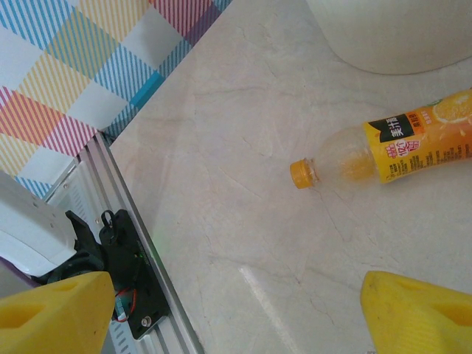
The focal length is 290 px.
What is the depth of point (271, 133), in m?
0.389
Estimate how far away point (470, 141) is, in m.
0.231
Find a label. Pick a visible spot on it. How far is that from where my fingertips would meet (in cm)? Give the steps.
Where the fingertips would meet: at (237, 287), depth ≈ 9.3 cm
Label: at (415, 140), depth ≈ 24.5 cm
Ahead = object depth - fingertip depth = 24.5 - 9.3 = 15.2 cm
Right of the fingertips ≈ 15.4 cm
Down from the fingertips ≈ -6.7 cm
Total distance = sqrt(ahead^2 + right^2 + down^2) = sqrt(15.2^2 + 15.4^2 + (-6.7)^2) = 22.7 cm
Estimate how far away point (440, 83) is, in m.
0.300
